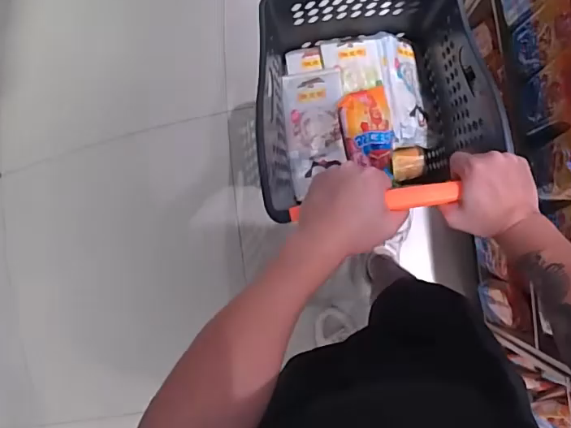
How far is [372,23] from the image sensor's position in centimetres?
108.7

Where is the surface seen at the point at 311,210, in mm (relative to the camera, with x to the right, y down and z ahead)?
(26, -3, 502)

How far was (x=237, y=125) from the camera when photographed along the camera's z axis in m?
1.429

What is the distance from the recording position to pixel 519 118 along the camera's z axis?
2.920 ft

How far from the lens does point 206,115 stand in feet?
4.556

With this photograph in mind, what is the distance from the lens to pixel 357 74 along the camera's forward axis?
111.8 centimetres

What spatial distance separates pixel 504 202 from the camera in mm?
473

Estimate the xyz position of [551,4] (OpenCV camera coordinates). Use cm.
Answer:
(42.2, -39.3, 73.0)

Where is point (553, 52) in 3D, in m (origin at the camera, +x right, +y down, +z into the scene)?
(0.425, -0.297, 0.731)

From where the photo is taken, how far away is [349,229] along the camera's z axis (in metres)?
0.480

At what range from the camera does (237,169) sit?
1.411 metres

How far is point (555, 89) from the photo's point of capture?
739 millimetres
